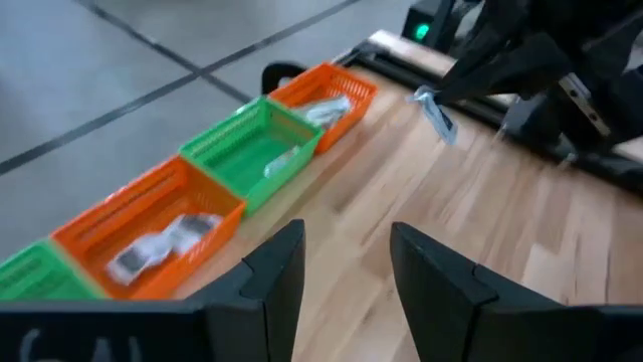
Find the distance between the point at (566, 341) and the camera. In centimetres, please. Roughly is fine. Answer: 4 cm
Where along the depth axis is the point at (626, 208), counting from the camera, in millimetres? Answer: 483 mm
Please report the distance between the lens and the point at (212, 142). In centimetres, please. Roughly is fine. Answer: 42 cm
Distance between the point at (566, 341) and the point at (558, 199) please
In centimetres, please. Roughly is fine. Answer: 54 cm
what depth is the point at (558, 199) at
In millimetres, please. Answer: 480 mm
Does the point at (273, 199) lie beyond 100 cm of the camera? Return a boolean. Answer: false
